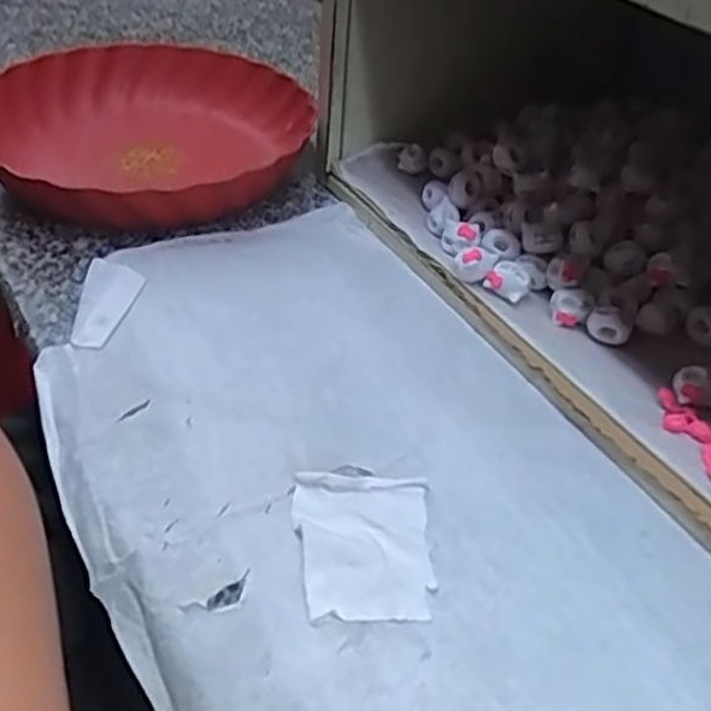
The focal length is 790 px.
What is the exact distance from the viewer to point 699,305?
475 mm

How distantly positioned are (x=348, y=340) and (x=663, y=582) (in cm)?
21.5

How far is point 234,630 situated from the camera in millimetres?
324

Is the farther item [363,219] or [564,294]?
[363,219]

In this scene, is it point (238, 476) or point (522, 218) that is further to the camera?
point (522, 218)

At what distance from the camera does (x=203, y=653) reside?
0.317 meters

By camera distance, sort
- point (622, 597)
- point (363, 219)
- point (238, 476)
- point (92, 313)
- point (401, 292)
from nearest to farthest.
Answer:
point (622, 597), point (238, 476), point (92, 313), point (401, 292), point (363, 219)

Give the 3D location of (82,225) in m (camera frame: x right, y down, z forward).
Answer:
(-0.186, -0.089, 0.543)

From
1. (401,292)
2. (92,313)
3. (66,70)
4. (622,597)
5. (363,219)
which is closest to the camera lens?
(622,597)

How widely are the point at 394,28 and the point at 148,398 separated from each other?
0.350 metres

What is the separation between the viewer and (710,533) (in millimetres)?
364

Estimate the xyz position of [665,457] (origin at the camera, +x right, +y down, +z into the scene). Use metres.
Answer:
(0.159, 0.052, 0.397)

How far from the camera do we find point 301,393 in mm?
430

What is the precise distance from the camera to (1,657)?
27.7 cm

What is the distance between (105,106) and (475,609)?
539mm

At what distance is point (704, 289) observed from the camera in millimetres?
507

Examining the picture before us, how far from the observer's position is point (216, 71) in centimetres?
67.1

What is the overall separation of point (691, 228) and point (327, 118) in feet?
0.899

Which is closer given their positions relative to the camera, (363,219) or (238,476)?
(238,476)

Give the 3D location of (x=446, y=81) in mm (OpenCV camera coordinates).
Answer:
(80, -241, 678)

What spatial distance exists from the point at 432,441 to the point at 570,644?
0.122 m

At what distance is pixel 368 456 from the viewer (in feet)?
1.305

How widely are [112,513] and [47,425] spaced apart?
7.3 cm
